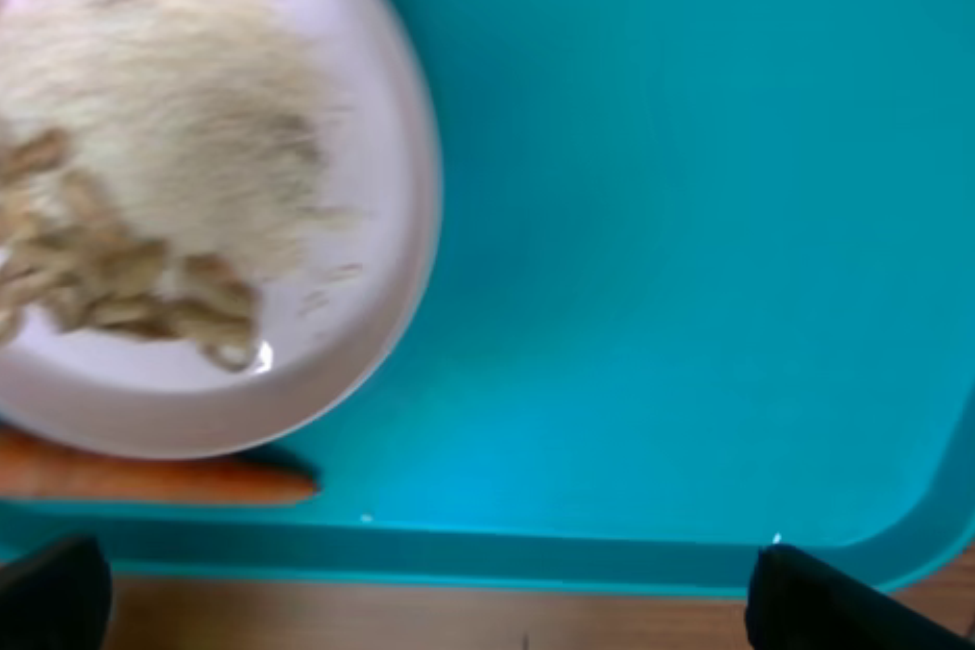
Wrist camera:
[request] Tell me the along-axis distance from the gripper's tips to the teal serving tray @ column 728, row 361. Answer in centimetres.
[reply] 14.5 centimetres
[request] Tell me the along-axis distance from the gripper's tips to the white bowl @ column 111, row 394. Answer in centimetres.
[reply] 13.2 centimetres
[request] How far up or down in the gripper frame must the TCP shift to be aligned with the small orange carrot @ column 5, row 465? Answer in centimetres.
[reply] 7.1 centimetres down
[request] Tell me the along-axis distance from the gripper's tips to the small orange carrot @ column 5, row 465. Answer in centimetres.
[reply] 11.5 centimetres
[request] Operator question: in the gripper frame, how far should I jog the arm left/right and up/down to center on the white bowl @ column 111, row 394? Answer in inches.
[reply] 4.4 inches to the left, 2.1 inches down
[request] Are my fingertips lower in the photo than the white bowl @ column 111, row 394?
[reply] Yes
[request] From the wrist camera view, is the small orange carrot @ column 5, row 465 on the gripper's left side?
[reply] Yes
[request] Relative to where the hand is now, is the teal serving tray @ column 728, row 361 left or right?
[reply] Right
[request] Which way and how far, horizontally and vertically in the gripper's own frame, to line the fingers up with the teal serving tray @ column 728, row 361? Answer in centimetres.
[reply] 10.8 centimetres to the right, 4.6 centimetres down
